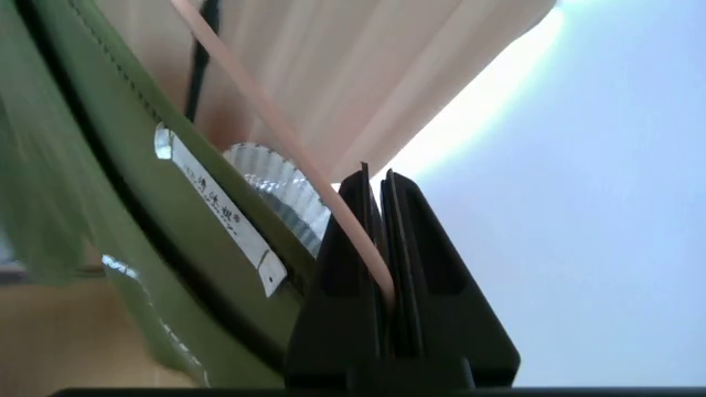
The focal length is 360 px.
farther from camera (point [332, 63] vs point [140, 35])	Point [332, 63].
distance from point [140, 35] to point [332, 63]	16.5 inches.
